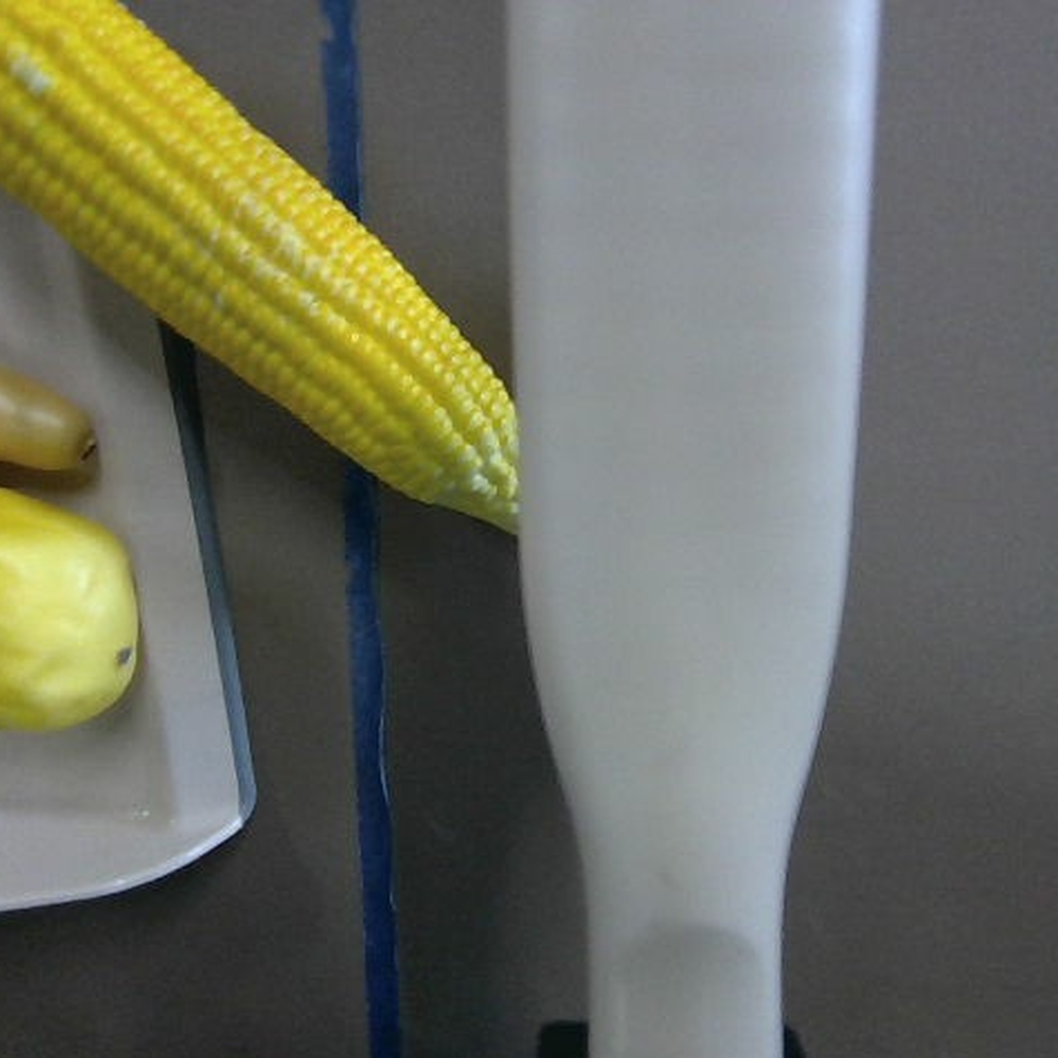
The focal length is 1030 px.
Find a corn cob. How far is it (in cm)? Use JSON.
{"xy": [59, 94], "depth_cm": 21.2}
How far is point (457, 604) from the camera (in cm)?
29.1
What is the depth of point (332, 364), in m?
0.235
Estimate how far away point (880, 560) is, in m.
0.284
